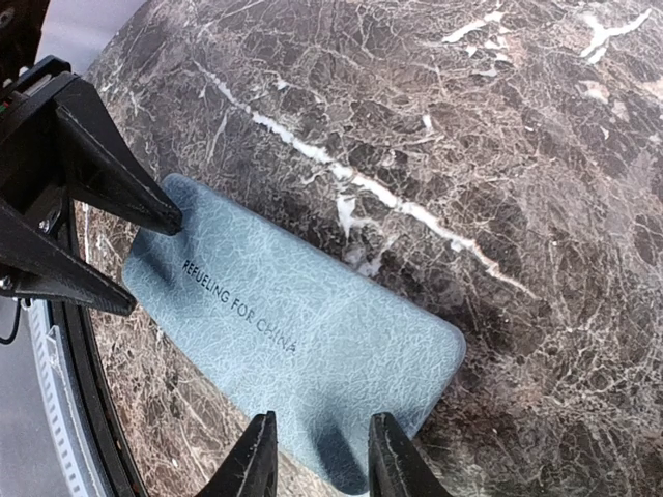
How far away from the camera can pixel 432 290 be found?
132mm

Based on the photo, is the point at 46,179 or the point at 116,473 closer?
the point at 46,179

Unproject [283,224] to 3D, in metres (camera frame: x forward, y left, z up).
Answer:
(0.170, 0.018, 0.012)

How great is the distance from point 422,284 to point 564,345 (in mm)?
61

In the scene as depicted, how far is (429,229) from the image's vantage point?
0.138 m

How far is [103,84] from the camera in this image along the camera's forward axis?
1.099 feet

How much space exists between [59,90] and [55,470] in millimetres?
329

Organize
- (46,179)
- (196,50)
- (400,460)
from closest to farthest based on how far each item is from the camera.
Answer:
(400,460) < (46,179) < (196,50)

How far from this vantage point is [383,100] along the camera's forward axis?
0.529 ft

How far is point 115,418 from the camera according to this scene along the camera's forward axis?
19.7 cm

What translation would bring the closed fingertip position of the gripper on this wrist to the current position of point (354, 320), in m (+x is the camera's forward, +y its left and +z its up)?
(0.014, -0.010, 0.030)

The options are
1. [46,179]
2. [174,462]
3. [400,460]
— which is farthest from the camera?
[174,462]

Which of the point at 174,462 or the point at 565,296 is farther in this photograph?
the point at 174,462

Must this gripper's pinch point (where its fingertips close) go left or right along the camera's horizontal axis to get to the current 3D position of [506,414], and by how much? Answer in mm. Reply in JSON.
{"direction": "right", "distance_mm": 67}

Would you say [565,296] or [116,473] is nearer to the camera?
[565,296]

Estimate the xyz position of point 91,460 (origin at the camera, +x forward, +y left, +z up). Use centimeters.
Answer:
(19.8, 17.5, -16.1)

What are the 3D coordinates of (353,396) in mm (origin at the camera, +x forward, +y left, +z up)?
(102, -10, -45)

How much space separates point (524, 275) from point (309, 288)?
8.0 centimetres

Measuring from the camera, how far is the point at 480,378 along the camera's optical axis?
11.6cm

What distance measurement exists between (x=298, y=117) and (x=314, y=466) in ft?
0.536

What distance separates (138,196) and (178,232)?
0.084 feet

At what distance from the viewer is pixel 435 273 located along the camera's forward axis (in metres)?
0.133

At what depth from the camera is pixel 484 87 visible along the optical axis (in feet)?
0.459

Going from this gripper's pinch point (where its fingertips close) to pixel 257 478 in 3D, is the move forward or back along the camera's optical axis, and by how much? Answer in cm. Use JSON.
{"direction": "back", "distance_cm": 2.5}

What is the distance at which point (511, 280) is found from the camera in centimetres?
12.0

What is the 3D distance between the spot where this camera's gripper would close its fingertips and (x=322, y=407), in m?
0.012

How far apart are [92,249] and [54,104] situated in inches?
6.74
